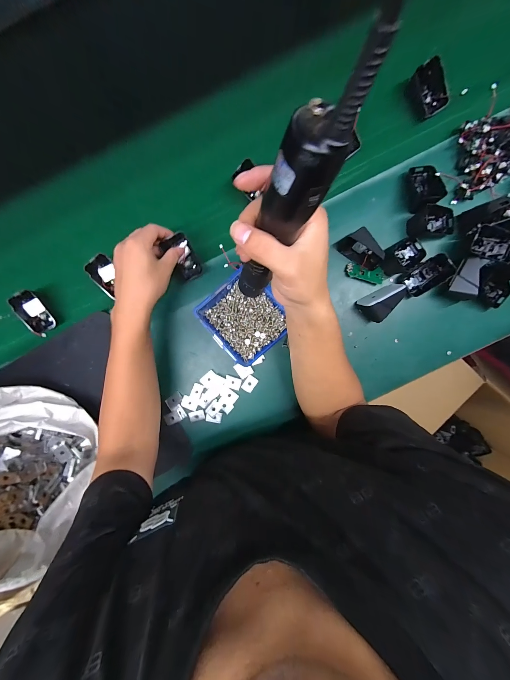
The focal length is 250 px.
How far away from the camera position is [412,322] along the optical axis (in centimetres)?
43.0

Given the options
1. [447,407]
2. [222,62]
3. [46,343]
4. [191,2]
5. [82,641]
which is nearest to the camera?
[82,641]

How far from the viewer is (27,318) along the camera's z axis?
1.392 ft

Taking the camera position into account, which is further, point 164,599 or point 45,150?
point 45,150

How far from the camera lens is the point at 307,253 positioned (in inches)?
8.19

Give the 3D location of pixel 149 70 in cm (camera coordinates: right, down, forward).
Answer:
(-31.0, -79.0, 73.3)

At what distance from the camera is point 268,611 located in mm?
158

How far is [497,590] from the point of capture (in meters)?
0.142

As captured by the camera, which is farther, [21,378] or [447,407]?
[447,407]

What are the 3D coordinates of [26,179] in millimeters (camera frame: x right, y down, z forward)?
(-655, -460, 715)

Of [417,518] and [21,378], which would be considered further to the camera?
[21,378]

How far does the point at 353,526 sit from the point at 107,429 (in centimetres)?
31.1

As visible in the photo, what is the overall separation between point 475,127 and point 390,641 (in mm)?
624

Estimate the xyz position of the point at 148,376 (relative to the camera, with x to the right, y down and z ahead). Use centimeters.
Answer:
(-15.4, 5.4, 36.3)

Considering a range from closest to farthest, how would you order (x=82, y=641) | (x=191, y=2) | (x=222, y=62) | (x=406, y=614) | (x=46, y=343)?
1. (x=406, y=614)
2. (x=82, y=641)
3. (x=46, y=343)
4. (x=191, y=2)
5. (x=222, y=62)

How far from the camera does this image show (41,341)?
433 millimetres

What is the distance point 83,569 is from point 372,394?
16.57 inches

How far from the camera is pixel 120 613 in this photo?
176mm

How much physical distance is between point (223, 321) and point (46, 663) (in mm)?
345

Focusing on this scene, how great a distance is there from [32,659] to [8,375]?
0.417 metres

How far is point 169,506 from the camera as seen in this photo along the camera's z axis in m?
0.262

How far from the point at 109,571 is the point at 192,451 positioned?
0.815 ft

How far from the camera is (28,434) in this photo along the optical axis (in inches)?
15.97
